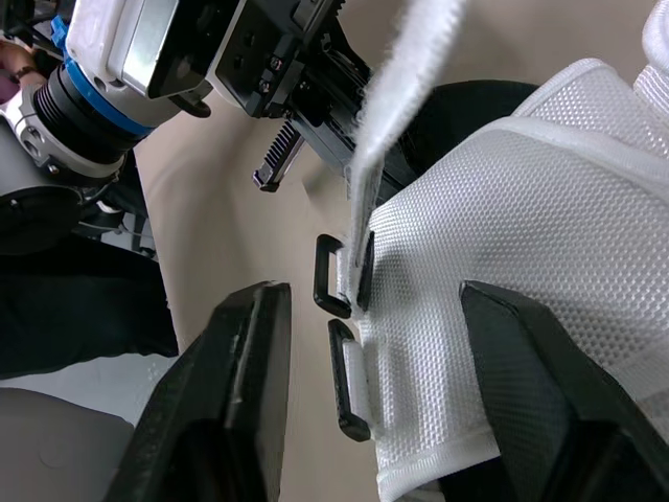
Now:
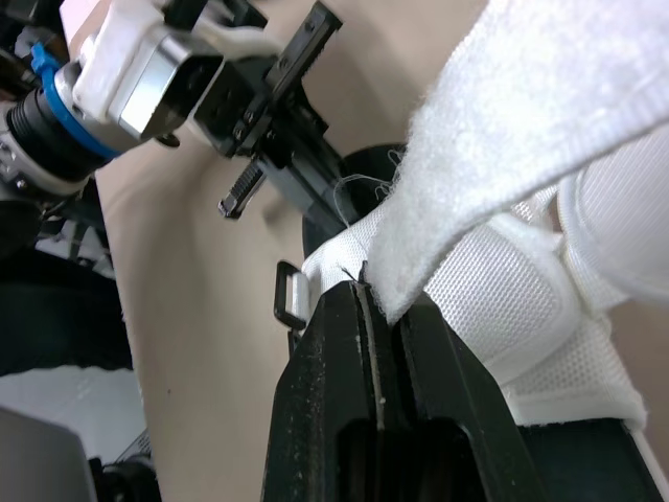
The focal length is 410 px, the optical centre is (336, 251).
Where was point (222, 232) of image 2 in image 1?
[261, 206]
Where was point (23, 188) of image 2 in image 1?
[56, 173]
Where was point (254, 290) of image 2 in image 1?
[298, 267]
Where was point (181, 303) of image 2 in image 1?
[223, 286]
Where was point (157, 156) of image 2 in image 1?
[192, 131]
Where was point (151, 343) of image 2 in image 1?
[195, 329]
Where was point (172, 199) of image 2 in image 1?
[210, 176]
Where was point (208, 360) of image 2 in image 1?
hidden
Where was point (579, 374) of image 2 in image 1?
out of view
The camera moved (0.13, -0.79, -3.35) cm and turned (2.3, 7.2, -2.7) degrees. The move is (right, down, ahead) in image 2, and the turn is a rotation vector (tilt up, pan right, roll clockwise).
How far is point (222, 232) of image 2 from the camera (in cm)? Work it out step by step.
Match in image 1: (261, 206)
Lens distortion: small
Without the rotation = (261, 206) rotated by (-2.3, -7.2, 2.7) degrees = (209, 217)
Parallax in y = 217 - 232 = -15 px
Pixels from centre = 217 - 251 = -34 px
Depth = (focal length · move down - pixels from centre · move ahead) / parallax = (410 · (-0.79) - (-34) · (-3.35)) / (-15) = (-323.9 - 113.9) / (-15) = -437.8 / (-15) = 29.2 cm
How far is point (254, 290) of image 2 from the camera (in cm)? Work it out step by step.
Match in image 1: (298, 267)
Lens distortion: small
Without the rotation = (298, 267) rotated by (-2.3, -7.2, 2.7) degrees = (244, 281)
Parallax in x = 244 - 254 = -10 px
Pixels from centre = 244 - 336 = -92 px
Depth = (focal length · move right - pixels from centre · move ahead) / parallax = (410 · 0.13 - (-92) · (-3.35)) / (-10) = (53.3 - 308.2) / (-10) = -254.9 / (-10) = 25.5 cm
